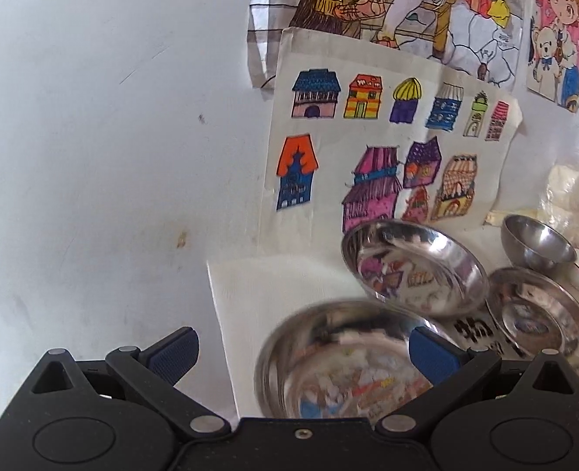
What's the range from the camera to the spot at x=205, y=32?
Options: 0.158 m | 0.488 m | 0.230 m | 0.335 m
0.230 m
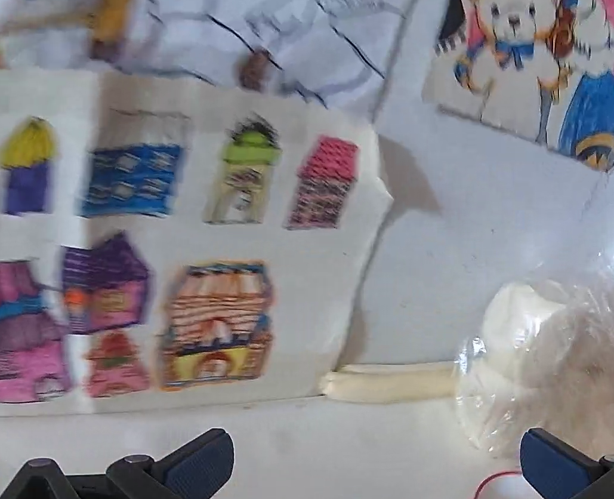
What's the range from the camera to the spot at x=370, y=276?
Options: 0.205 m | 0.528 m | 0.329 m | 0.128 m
0.329 m
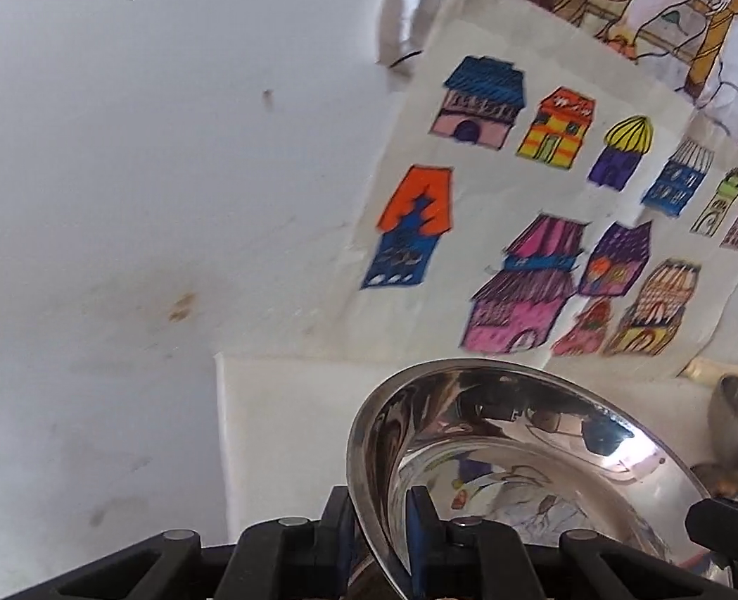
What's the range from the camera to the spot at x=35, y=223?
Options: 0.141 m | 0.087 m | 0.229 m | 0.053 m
0.229 m
